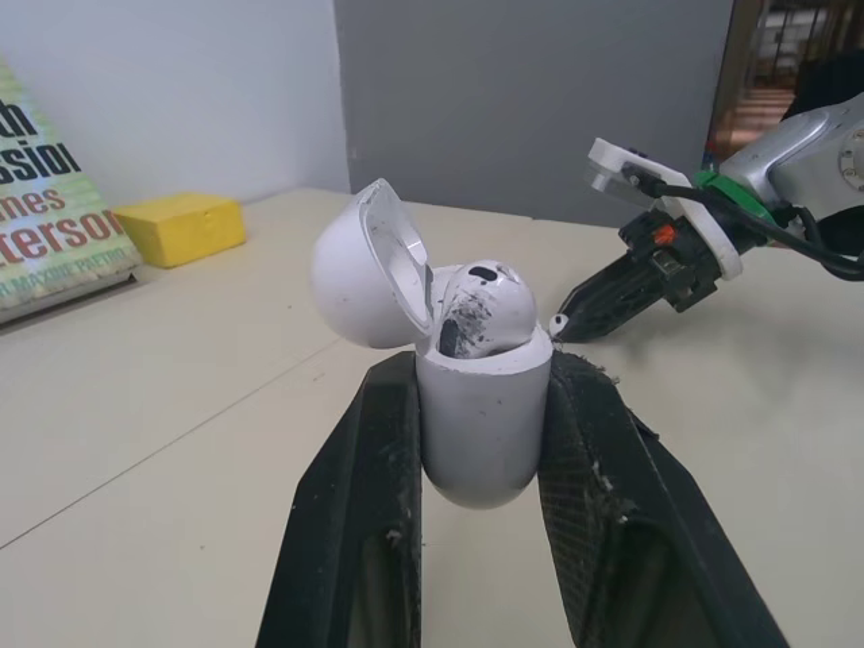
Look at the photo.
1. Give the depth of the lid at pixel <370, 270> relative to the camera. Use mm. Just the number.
72
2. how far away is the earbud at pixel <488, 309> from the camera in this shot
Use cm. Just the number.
7.4
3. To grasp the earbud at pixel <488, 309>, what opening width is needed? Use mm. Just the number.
13
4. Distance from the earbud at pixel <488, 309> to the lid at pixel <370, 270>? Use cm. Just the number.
1.7
